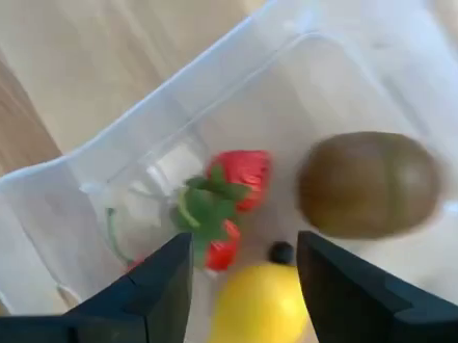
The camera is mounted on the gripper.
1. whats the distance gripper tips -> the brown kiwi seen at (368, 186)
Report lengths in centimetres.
about 6.7 centimetres
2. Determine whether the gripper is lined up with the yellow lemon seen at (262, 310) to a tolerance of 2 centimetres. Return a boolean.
false
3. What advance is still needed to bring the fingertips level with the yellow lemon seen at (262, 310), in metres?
about 0.028 metres
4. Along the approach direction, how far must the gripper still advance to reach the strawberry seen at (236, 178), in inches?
about 1.8 inches
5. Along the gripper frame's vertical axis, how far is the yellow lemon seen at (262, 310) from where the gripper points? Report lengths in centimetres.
down: 5.1 centimetres
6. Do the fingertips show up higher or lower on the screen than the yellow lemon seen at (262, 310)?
higher
